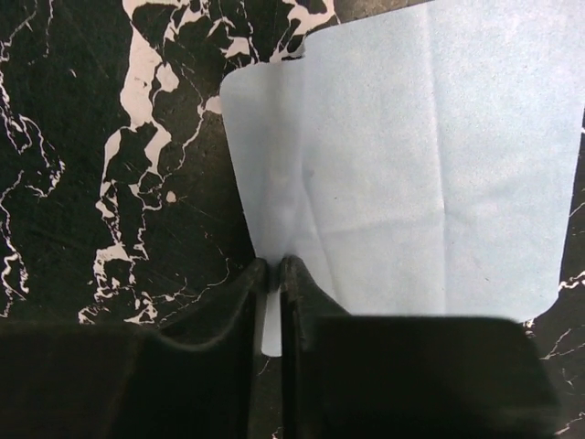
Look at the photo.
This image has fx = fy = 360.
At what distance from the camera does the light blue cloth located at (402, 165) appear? Maybe 5.1 in.
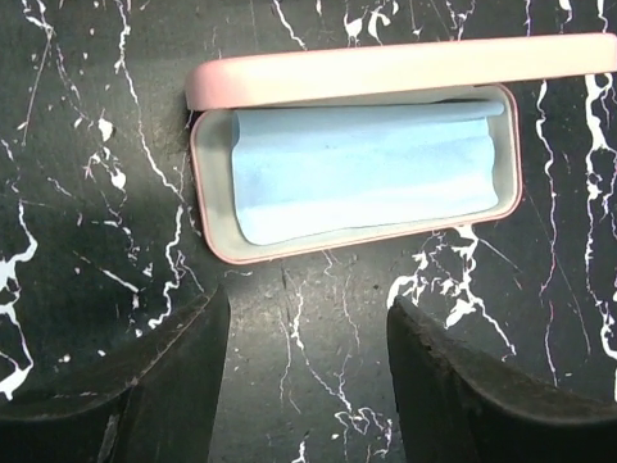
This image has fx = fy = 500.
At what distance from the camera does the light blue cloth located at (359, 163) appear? Maybe 9.6 in.
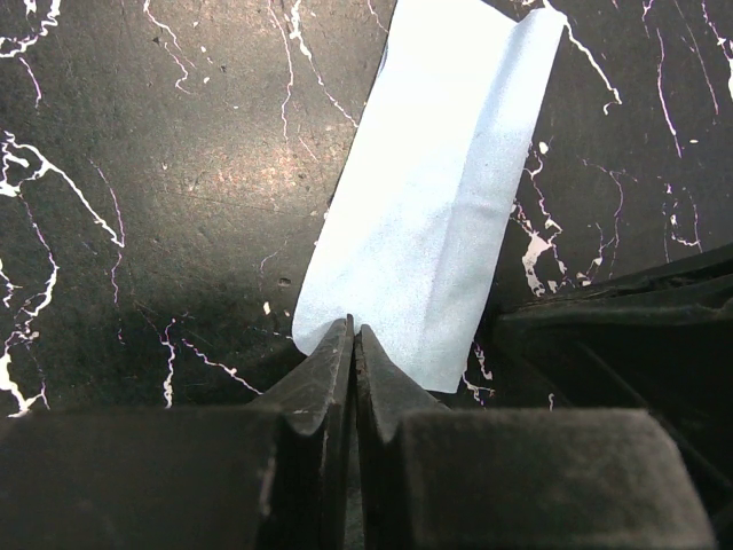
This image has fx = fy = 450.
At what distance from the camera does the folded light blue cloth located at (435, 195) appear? Maybe 6.3 in.
